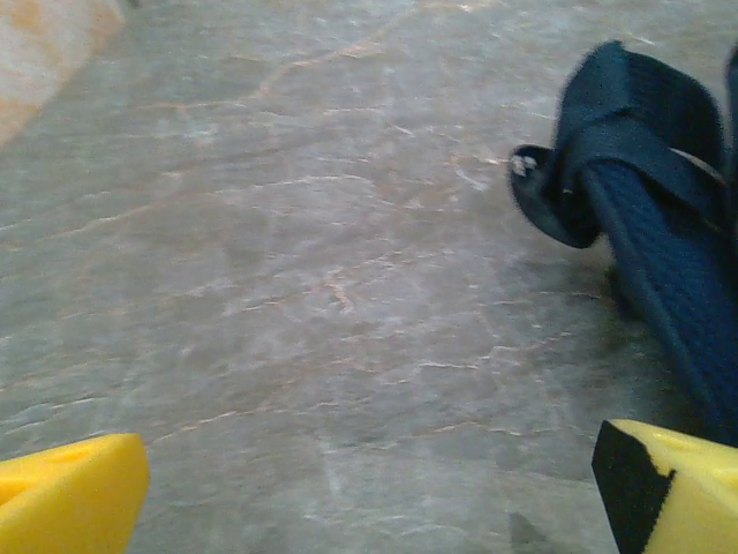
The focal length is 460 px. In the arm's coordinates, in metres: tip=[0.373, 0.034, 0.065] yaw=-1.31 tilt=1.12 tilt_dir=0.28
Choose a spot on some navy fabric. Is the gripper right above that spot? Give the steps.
Navy fabric: at (614, 176)
Spot straight below the gripper: (381, 503)
Error right in the image: about 0.070 m
Error up in the image: about 0.070 m
Image right, in the arm's axes = (cos(yaw), sin(yaw)) = (cos(-1.31), sin(-1.31)) = (0.258, -0.966)
Image up, in the arm's axes = (-sin(yaw), cos(yaw)) = (0.966, 0.258)
Move = error right * image right + error up * image up = 0.070 * (0.258, -0.966) + 0.070 * (0.966, 0.258) = (0.086, -0.050) m
Target = tip + move = (0.373, 0.034) + (0.086, -0.050) = (0.459, -0.016) m
Length of the move = sqrt(0.086^2 + (-0.050)^2) = 0.099 m
Lined up (within 0.02 m)? 0.099 >= 0.02, so no
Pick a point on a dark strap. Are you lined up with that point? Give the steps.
Dark strap: at (631, 110)
Spot straight below the gripper: (381, 503)
Error right in the image: about 0.080 m
Error up in the image: about 0.091 m
Image right, in the arm's axes = (cos(yaw), sin(yaw)) = (cos(-1.31), sin(-1.31)) = (0.258, -0.966)
Image up, in the arm's axes = (-sin(yaw), cos(yaw)) = (0.966, 0.258)
Move = error right * image right + error up * image up = 0.080 * (0.258, -0.966) + 0.091 * (0.966, 0.258) = (0.109, -0.054) m
Target = tip + move = (0.373, 0.034) + (0.109, -0.054) = (0.482, -0.020) m
Length of the move = sqrt(0.109^2 + (-0.054)^2) = 0.122 m
Lined up (within 0.02 m)? 0.122 >= 0.02, so no
